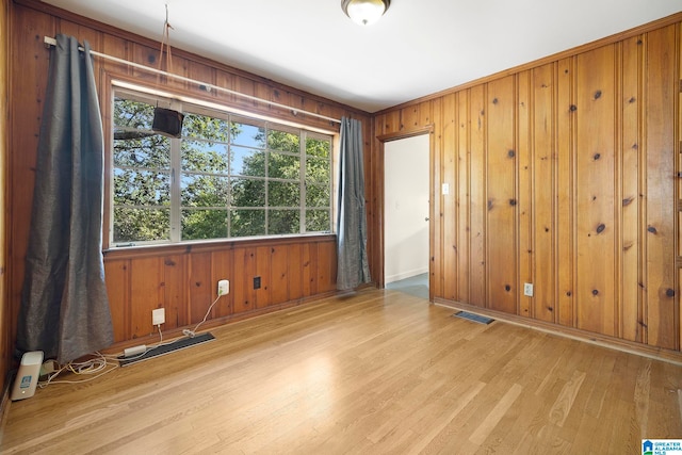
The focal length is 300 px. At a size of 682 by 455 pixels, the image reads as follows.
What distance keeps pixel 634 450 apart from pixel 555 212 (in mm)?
1815

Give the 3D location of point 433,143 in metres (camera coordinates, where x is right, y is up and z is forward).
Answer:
(1.08, 0.99, 3.53)

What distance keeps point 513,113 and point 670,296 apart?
6.19 feet

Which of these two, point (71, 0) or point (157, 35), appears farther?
point (157, 35)

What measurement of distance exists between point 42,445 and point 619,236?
12.4 ft

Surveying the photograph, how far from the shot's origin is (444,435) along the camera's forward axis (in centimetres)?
145

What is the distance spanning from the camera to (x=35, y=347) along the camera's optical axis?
1.91 meters

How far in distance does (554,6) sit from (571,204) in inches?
58.7

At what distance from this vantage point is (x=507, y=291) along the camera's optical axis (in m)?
2.95

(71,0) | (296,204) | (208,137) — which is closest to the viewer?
(71,0)

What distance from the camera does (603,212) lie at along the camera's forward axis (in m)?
2.40

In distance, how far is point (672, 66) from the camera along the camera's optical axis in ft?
6.91

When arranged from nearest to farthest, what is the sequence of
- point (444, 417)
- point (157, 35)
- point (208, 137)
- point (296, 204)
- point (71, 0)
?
point (444, 417), point (71, 0), point (157, 35), point (208, 137), point (296, 204)

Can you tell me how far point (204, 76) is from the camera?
265 cm

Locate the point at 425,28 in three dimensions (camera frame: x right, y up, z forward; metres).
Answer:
(0.62, 1.46, 2.20)

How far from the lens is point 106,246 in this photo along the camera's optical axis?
7.25 feet

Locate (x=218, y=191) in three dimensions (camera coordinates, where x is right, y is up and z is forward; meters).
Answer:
(-1.16, 0.34, 2.85)

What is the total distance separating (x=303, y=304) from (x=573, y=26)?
340 centimetres

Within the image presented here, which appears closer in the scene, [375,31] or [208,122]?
[375,31]

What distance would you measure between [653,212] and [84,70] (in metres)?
4.15

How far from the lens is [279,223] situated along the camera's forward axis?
10.9 ft

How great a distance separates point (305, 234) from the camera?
3498mm

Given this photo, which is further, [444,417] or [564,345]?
[564,345]
